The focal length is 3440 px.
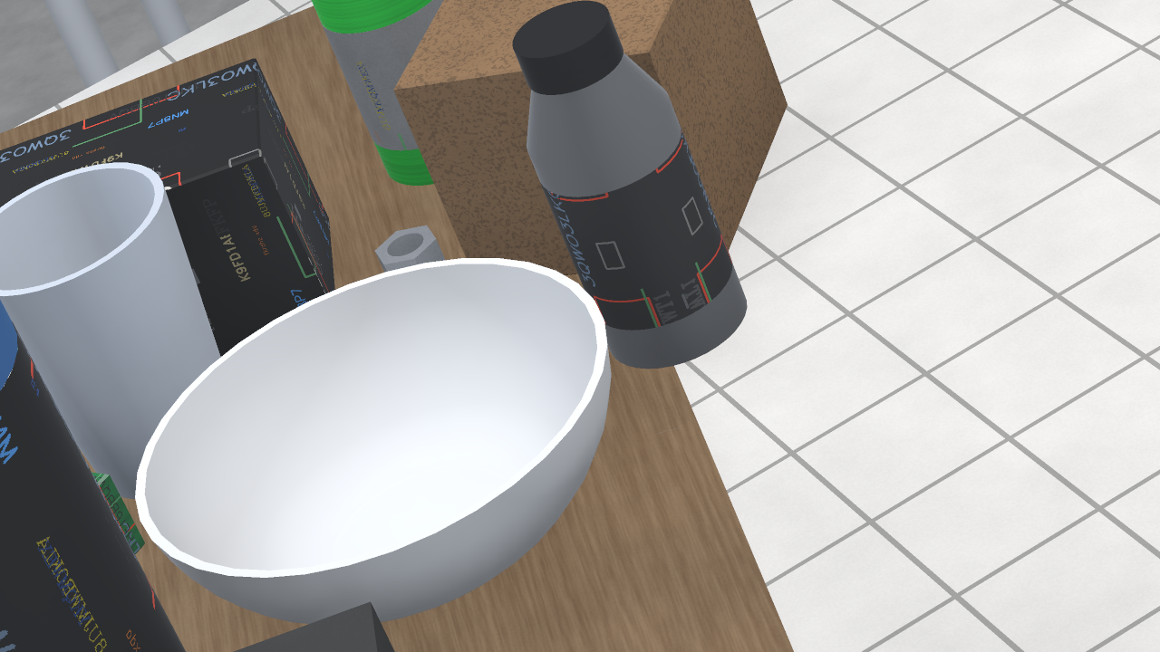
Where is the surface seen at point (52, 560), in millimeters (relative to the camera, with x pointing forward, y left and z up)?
(863, 132, -59)

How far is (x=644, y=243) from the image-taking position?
1018mm

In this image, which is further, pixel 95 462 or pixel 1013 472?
pixel 95 462

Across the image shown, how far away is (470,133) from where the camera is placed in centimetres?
107.9

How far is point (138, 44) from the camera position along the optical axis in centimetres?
322.9

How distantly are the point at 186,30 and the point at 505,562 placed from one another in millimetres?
2045

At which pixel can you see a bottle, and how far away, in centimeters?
(625,191), 100.8 centimeters

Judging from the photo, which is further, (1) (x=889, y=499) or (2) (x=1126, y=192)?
(2) (x=1126, y=192)

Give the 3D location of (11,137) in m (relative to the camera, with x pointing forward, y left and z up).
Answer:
(1.324, 0.219, 0.073)

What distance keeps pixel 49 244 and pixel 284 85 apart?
0.214 metres

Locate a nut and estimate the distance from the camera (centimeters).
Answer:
[409,249], 114.3 centimeters

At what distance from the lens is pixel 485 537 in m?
0.935

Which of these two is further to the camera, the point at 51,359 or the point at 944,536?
the point at 51,359

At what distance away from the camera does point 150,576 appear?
1045 millimetres

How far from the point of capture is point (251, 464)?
3.395ft

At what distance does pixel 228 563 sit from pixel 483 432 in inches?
3.51

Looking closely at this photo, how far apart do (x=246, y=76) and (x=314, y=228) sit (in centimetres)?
5.5

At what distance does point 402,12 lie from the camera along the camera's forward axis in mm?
1147

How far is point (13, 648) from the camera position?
86.1cm
